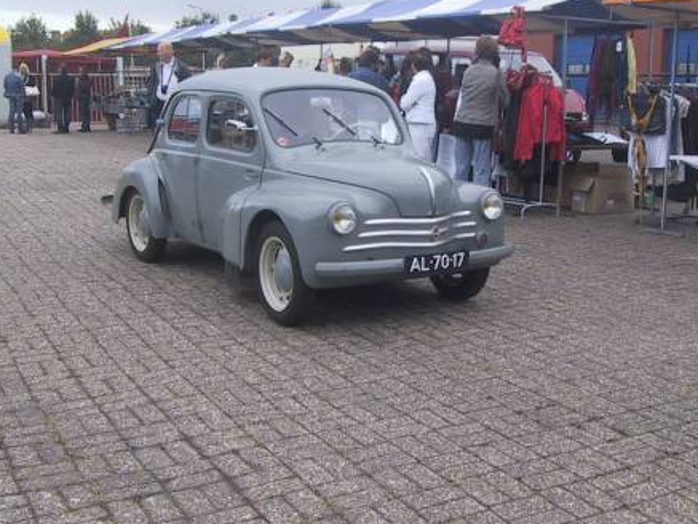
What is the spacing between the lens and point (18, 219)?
1160 cm

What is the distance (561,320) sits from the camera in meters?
7.17

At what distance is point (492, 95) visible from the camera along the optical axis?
11.8 m

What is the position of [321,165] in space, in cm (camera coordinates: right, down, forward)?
(-20, -70, 716)

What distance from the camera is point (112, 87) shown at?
31.7 m

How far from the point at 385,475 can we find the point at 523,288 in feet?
13.7

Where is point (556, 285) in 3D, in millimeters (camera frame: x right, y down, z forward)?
(1770, 197, 8421)

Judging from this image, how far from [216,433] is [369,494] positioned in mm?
1017

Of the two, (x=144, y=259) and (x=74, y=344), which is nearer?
(x=74, y=344)

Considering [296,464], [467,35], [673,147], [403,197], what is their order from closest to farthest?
1. [296,464]
2. [403,197]
3. [673,147]
4. [467,35]

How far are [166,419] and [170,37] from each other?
2541 cm

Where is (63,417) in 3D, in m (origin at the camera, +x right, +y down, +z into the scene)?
(-1.46, 0.80, 5.10)

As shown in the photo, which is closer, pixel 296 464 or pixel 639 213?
pixel 296 464

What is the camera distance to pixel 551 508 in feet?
13.3

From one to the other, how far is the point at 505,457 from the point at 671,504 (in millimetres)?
784

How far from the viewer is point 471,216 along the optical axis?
7134 mm

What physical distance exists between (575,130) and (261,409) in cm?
886

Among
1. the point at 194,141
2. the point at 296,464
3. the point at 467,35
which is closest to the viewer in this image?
the point at 296,464

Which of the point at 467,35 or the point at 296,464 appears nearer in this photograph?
the point at 296,464

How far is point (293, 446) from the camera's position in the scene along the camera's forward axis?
4.71 meters

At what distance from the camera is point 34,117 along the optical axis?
29057 mm

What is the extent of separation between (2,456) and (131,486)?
0.74 m

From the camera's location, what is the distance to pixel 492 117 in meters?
11.8
